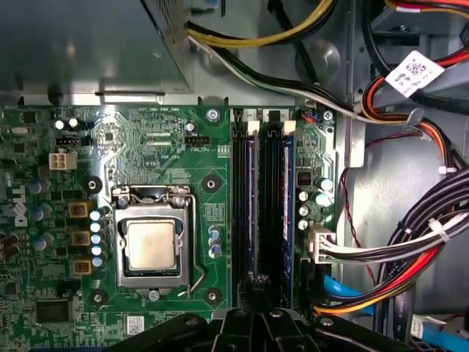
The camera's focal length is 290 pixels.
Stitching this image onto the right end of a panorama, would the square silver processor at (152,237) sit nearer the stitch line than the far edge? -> Yes
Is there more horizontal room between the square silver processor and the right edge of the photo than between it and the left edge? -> Yes
